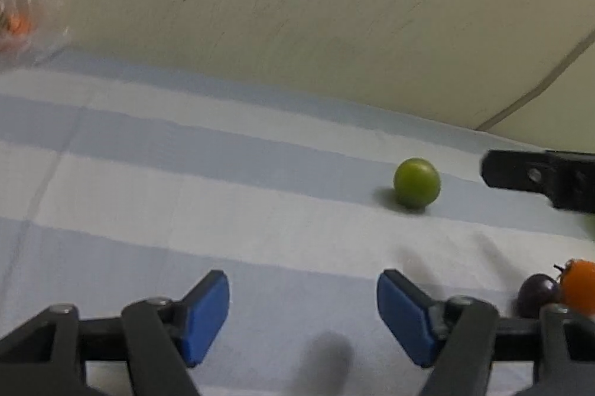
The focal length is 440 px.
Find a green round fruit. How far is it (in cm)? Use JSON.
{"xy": [415, 178], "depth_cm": 25.3}
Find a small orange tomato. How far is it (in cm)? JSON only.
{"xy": [586, 284], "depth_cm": 20.6}
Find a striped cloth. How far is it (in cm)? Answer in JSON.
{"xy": [97, 183], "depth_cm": 20.2}
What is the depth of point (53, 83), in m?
0.279
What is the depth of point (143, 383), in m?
0.065
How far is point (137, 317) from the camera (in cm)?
9.1
